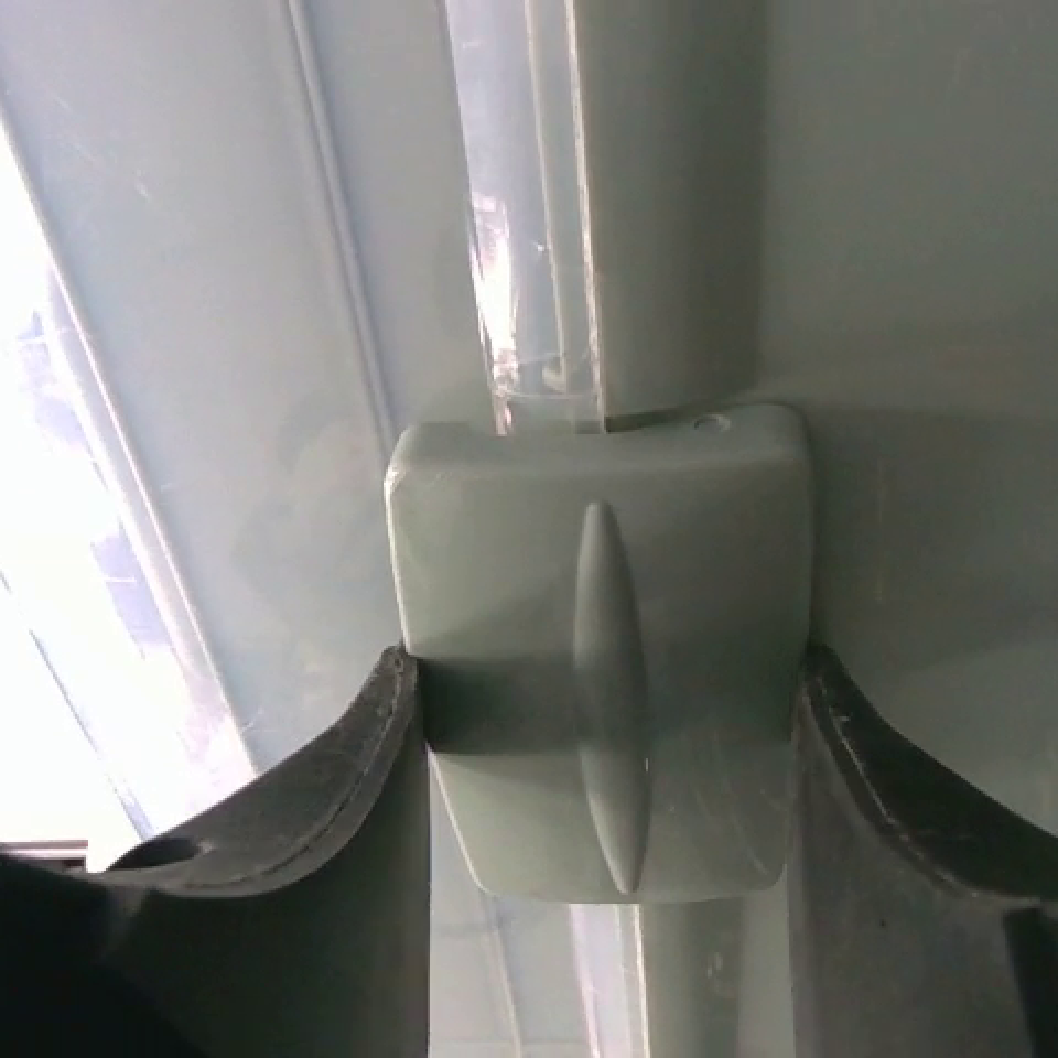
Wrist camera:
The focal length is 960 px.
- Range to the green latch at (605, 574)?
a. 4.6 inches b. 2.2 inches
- a. 4.6 inches
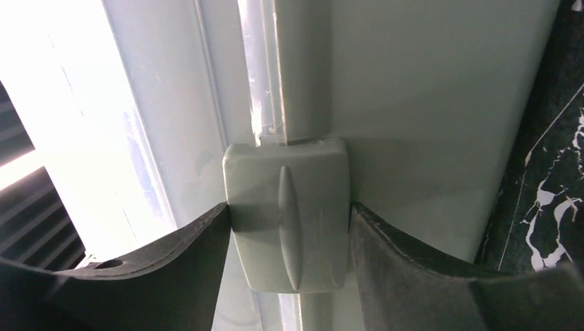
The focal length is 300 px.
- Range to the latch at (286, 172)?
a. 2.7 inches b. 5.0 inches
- b. 5.0 inches
